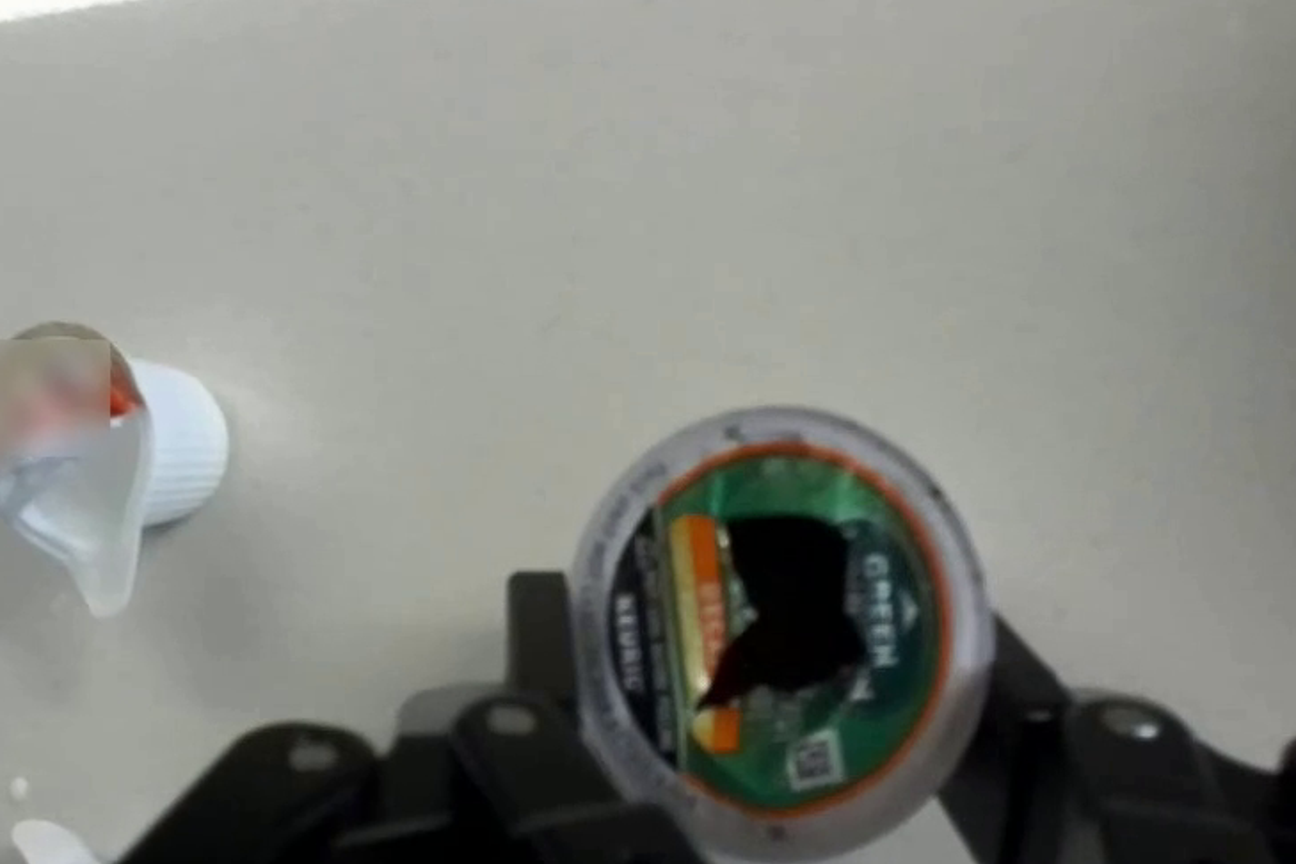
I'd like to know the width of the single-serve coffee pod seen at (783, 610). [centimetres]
approximately 4.6 cm

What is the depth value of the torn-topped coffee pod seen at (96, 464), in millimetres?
approximately 196 mm

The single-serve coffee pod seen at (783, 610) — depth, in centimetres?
approximately 14.5 cm

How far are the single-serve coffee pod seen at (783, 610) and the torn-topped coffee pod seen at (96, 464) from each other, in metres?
approximately 0.107 m

